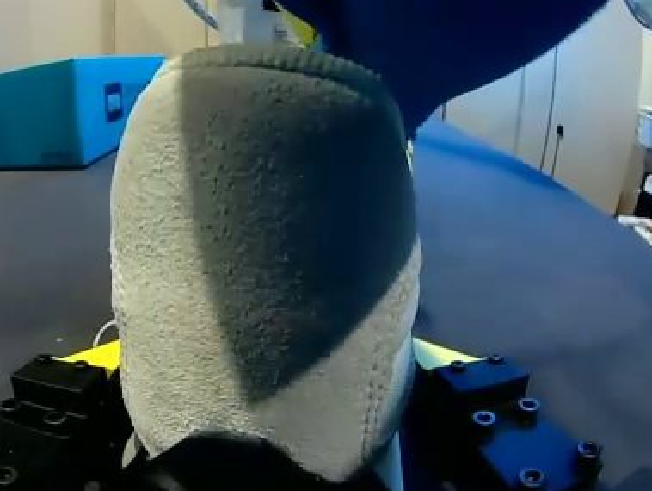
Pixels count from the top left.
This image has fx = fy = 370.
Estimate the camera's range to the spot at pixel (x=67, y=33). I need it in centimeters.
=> The spot at pixel (x=67, y=33) sits 173.9 cm from the camera.
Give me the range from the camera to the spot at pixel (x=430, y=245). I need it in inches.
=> The spot at pixel (x=430, y=245) appears at a camera distance of 10.4 in.
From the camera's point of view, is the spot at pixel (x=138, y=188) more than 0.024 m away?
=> yes
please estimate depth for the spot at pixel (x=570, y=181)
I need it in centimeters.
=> The spot at pixel (x=570, y=181) is at a depth of 215.4 cm.
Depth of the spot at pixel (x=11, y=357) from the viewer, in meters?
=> The distance from the camera to the spot at pixel (x=11, y=357) is 0.120 m.
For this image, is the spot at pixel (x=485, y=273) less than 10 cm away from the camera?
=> no
